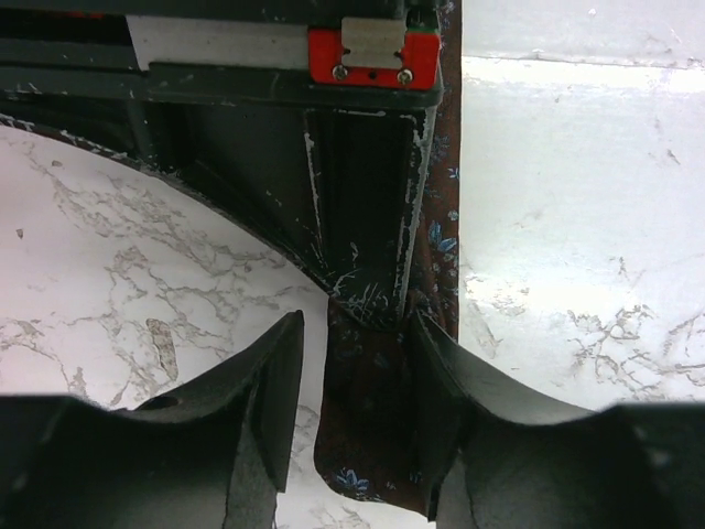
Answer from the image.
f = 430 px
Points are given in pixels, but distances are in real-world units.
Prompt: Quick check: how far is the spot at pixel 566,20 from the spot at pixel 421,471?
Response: Around 14.0 centimeters

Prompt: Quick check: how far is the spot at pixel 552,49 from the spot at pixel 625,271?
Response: Around 7.7 centimeters

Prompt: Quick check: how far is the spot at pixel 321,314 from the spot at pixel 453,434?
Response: Around 9.4 centimeters

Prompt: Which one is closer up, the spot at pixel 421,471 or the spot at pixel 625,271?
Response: The spot at pixel 421,471

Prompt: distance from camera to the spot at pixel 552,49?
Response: Around 13.4 centimeters

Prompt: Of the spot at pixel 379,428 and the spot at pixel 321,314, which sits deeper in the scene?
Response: The spot at pixel 321,314

